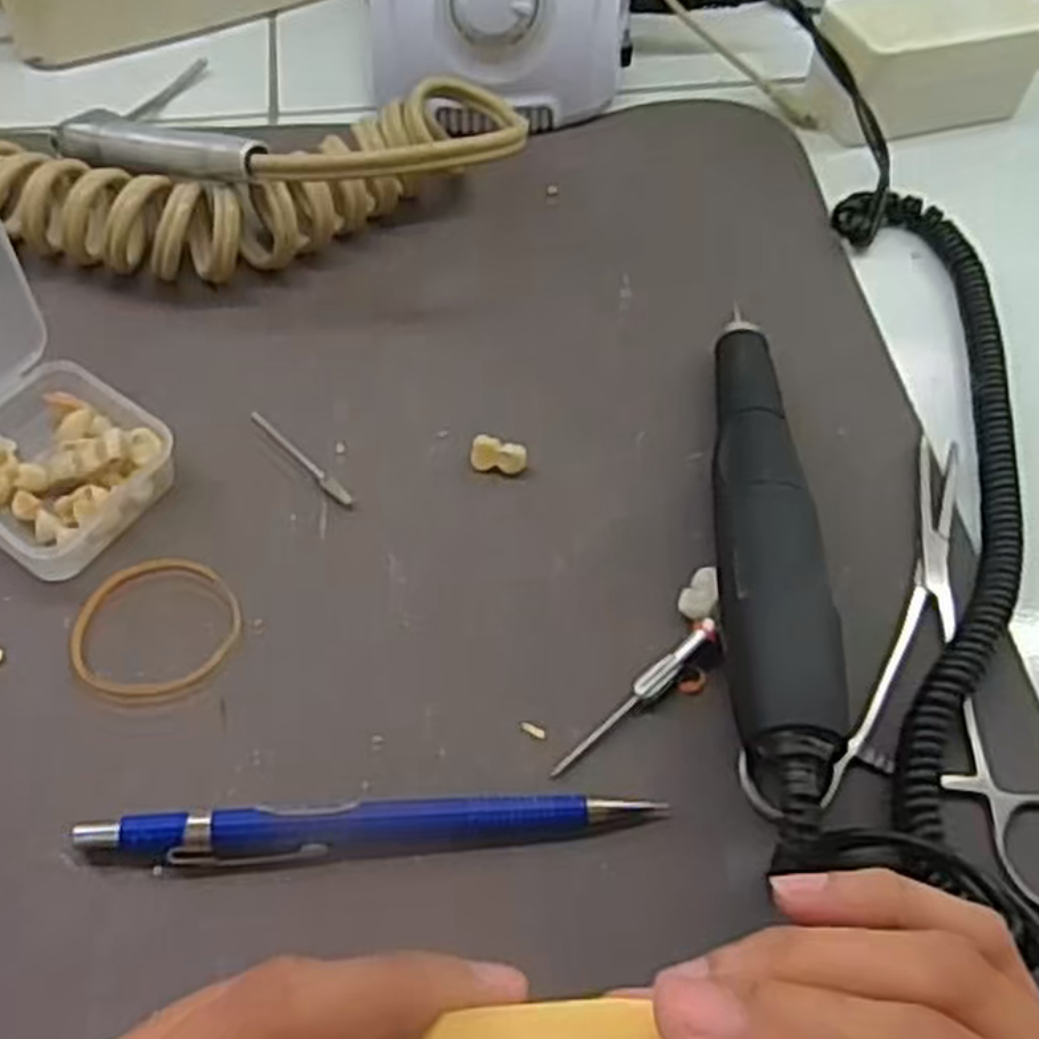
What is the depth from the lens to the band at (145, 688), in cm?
29.0
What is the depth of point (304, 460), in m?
0.322
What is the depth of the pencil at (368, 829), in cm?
25.3
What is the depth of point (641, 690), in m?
0.270
